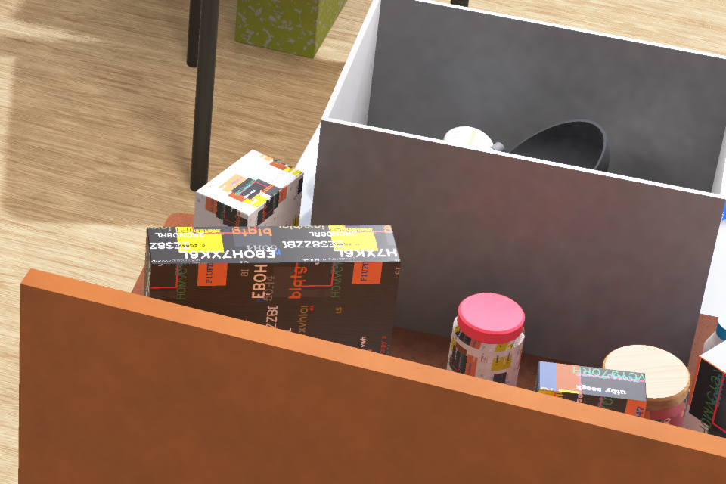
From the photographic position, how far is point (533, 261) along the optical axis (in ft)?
7.056

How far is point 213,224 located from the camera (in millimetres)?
2127

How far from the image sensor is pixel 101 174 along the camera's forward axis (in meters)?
3.638

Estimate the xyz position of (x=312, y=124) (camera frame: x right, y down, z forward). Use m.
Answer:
(-0.085, -0.198, 3.818)

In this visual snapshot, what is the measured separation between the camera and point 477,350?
2.049 m

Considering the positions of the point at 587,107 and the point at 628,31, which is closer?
the point at 587,107

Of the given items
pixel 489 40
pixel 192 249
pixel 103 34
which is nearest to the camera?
pixel 192 249

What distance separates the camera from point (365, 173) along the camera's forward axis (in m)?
2.135

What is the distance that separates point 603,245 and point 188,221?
0.460 meters

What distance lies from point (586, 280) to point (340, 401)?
1.944ft

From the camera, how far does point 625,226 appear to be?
210.7 centimetres

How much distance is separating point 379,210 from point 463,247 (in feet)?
0.287

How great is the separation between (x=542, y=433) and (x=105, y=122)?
2.278 metres

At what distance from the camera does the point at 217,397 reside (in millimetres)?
1637

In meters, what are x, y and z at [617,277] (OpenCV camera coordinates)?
(0.240, 0.033, 2.141)

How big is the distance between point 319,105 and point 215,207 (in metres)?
1.766

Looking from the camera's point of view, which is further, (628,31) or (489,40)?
(628,31)

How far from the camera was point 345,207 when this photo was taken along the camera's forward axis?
216.2cm

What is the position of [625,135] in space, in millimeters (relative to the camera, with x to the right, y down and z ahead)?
(271, -110, 2350)

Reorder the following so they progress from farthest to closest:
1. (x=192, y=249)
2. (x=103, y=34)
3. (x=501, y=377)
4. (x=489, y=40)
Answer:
(x=103, y=34) > (x=489, y=40) > (x=501, y=377) > (x=192, y=249)

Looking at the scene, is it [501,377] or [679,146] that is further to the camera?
[679,146]

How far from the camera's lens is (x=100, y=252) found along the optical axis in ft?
11.372

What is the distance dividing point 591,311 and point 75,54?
6.356 ft
